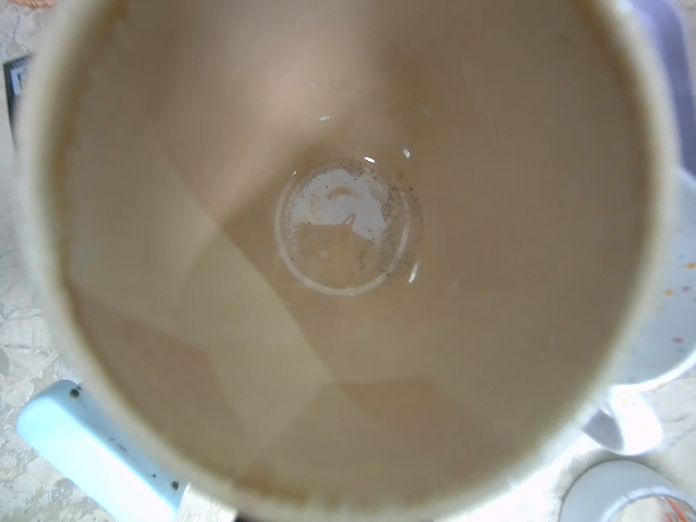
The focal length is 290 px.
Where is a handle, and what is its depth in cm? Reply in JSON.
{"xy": [624, 426], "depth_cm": 12.4}
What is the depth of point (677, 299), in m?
0.13
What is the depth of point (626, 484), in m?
0.20
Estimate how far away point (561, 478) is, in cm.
21.5
